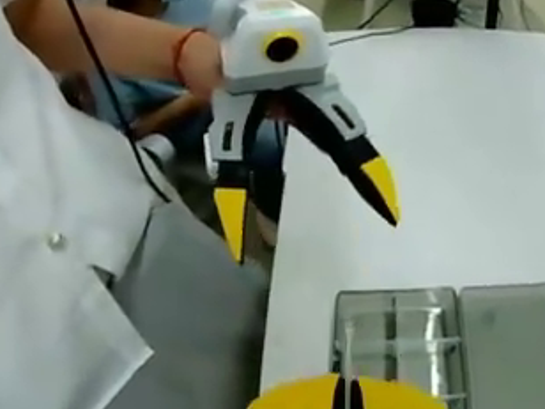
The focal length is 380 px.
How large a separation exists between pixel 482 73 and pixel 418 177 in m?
0.298

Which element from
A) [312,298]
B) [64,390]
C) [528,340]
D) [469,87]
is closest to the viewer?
[64,390]

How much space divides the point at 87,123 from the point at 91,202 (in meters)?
0.083

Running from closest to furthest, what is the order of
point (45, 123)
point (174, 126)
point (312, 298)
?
point (45, 123) < point (312, 298) < point (174, 126)

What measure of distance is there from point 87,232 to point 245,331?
0.213 meters

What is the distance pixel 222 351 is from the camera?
36.6 cm

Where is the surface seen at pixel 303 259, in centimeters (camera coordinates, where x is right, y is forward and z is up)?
(3.5, 43.4, -6.4)

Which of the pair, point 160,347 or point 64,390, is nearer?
point 64,390

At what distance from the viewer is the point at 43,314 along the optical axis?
0.213 meters

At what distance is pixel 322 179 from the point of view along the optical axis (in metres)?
0.504

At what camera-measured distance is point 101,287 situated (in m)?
0.260

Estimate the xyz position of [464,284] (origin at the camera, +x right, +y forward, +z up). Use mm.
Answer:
(205, 360, -88)

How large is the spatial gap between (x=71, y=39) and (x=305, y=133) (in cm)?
26.6

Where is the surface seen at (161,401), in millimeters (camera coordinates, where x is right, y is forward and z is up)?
(-108, 296, -174)

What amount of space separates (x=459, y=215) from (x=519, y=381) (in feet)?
0.713

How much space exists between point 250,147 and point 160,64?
0.454ft

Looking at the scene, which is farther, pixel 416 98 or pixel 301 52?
pixel 416 98

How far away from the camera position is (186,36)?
12.69 inches

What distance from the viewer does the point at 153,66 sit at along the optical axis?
0.331m

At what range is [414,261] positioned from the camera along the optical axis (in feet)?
1.295

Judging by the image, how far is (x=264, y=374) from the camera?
0.360 m

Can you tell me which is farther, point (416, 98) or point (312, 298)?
point (416, 98)

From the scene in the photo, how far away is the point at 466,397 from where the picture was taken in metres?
0.258
